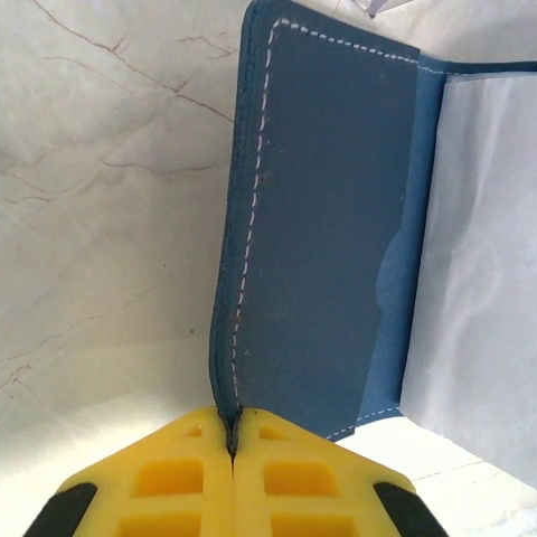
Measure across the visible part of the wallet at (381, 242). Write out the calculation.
Actual size ≈ 10.8 cm
Opposite edges: (344, 436), (418, 50)
Size in pixels = √((418 − 344)² + (436 − 50)²) = 393 px
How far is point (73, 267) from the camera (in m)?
0.095
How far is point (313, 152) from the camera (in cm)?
10.1
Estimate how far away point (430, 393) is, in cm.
12.3
